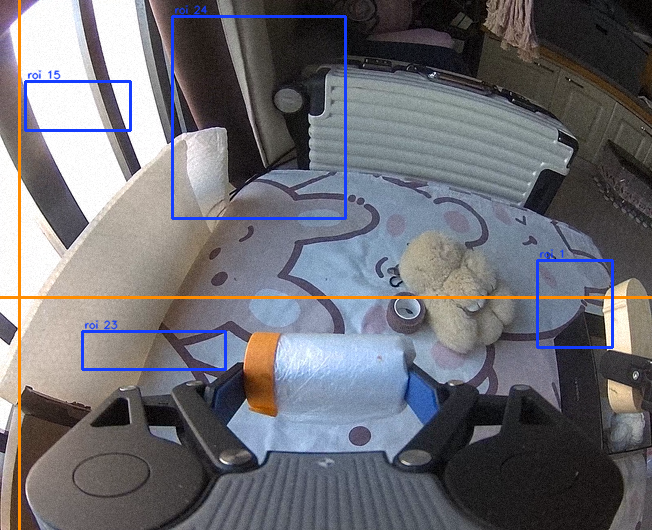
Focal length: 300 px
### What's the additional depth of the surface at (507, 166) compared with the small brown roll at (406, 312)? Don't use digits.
Eighty-six millimetres.

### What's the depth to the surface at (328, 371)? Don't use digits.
One hundred thirty millimetres.

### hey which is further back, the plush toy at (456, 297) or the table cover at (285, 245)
The table cover.

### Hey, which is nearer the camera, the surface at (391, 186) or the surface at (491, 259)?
The surface at (491, 259).

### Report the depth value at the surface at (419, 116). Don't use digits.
Three hundred ninety-four millimetres.

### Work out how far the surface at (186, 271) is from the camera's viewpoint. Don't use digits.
Four hundred nine millimetres.

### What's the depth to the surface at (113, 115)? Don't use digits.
Two hundred eighty-seven millimetres.

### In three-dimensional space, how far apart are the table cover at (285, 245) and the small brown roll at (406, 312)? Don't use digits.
One hundred eighty-nine millimetres.

